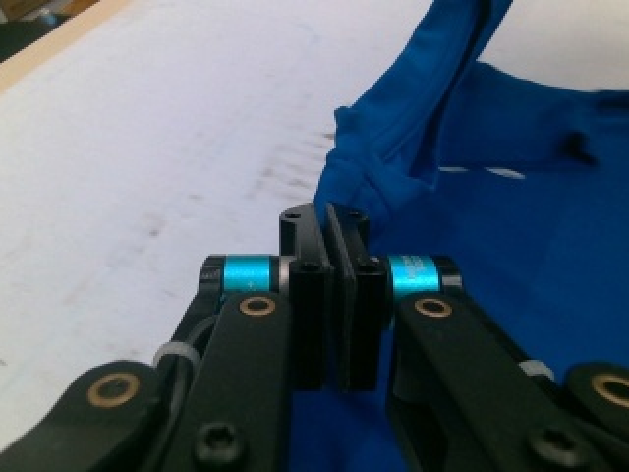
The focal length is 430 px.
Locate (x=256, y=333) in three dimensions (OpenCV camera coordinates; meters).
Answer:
(-0.009, 0.015, 0.067)

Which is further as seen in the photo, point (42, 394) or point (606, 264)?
point (606, 264)

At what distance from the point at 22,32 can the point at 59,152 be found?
826 mm

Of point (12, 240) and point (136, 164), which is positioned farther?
point (136, 164)

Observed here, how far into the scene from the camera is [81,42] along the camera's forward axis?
362mm

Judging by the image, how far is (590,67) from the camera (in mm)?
311

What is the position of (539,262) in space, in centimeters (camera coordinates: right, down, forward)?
(10.9, 1.3, 21.5)

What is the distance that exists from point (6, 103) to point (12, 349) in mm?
220

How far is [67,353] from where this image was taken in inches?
7.59

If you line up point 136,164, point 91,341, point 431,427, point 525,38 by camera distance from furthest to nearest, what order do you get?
point 525,38 > point 136,164 > point 91,341 > point 431,427

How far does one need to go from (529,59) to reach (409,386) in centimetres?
32.1

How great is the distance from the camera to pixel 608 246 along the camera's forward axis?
218 mm

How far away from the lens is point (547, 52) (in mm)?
325

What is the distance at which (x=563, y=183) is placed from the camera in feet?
0.800

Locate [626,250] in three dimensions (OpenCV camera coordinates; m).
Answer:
(0.150, 0.007, 0.216)

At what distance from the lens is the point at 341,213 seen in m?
0.115

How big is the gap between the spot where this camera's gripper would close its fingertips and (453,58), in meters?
0.116

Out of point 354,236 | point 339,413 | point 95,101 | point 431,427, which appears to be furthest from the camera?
point 95,101

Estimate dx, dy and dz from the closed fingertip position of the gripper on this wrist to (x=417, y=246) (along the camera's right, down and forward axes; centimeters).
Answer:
(4.9, -0.2, 9.9)

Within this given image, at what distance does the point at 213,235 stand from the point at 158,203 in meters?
0.044

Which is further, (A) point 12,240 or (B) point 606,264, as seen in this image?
(A) point 12,240

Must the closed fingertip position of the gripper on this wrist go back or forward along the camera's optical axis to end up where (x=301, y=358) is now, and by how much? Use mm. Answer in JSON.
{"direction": "back", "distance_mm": 28}

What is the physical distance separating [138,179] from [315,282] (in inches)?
8.31

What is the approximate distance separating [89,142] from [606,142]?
12.80 inches

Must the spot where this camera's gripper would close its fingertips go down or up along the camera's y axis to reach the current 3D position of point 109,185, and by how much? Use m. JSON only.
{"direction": "up", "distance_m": 0.039}

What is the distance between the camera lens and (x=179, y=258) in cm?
22.4

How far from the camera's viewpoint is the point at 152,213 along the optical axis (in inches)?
9.55
